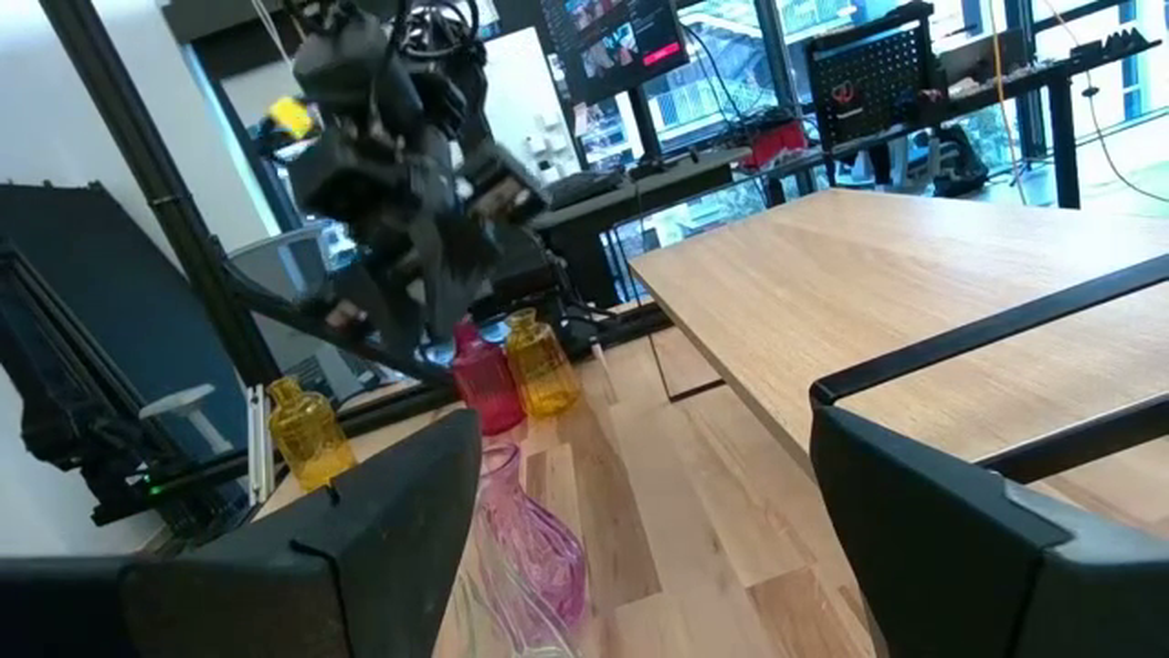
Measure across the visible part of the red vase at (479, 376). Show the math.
Real size ≈ 5.6 cm
Edge pixels: (458, 385), (506, 367)
Apparent size = √((506 - 458)² + (385 - 367)²) = 51 px
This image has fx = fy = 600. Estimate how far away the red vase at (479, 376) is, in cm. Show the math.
Depth = focal length · real size / apparent size = 600 · 5.6 / 51 = 65.9 cm
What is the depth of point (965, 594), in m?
0.069
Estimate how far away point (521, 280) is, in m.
0.728
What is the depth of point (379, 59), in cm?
36.7
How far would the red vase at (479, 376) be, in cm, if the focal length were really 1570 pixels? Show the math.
Depth = focal length · real size / apparent size = 1570 · 5.6 / 51 = 172.4 cm
